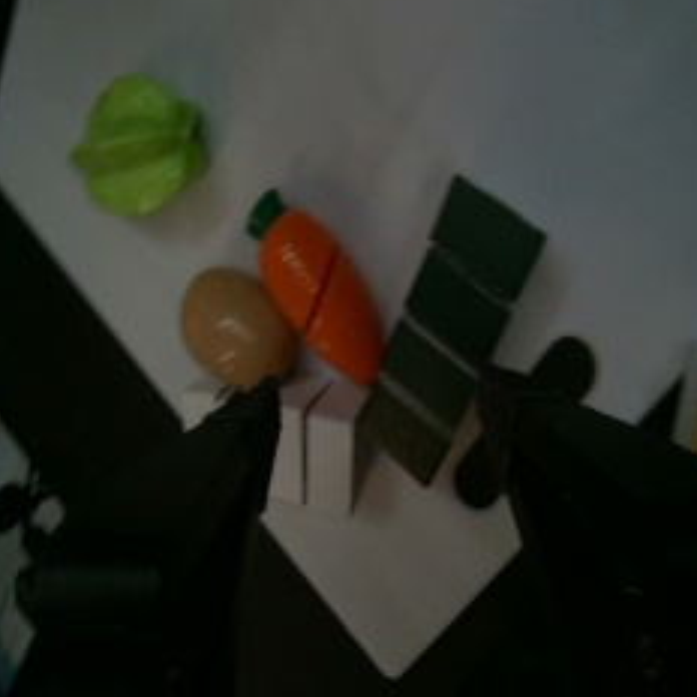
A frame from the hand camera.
Operator: Where in the image do you see the white board, and how far from the camera (in cm)?
Robot: <151, 322>, 29.1 cm
